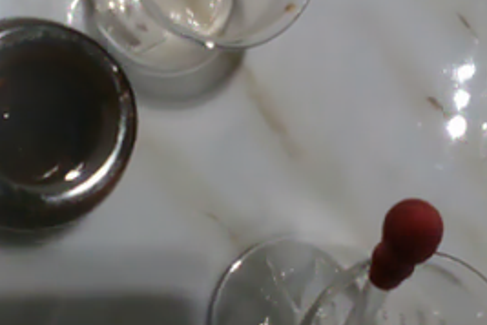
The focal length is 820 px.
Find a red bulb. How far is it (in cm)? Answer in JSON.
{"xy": [407, 238], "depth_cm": 18.5}
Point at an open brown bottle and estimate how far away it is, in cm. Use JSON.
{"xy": [30, 119], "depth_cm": 19.4}
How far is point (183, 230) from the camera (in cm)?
30.0
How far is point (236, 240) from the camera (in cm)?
30.6
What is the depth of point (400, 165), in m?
0.32
